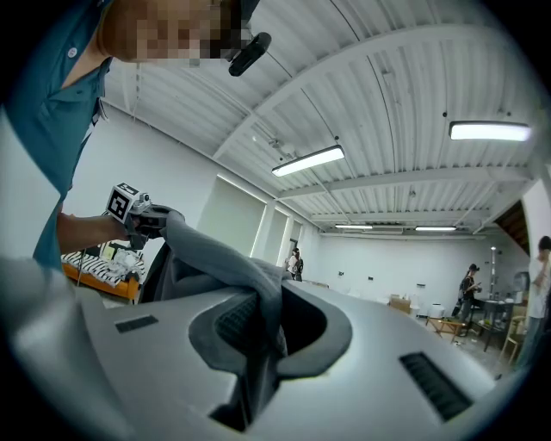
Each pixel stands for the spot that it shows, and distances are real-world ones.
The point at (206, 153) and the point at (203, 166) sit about 28 cm from each other.
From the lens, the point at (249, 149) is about 214 cm away.
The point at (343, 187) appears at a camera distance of 228 cm.
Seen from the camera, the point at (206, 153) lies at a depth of 215 cm.
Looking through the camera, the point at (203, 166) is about 231 cm away.
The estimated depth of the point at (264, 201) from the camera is 348 cm.
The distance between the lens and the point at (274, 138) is 143 cm.
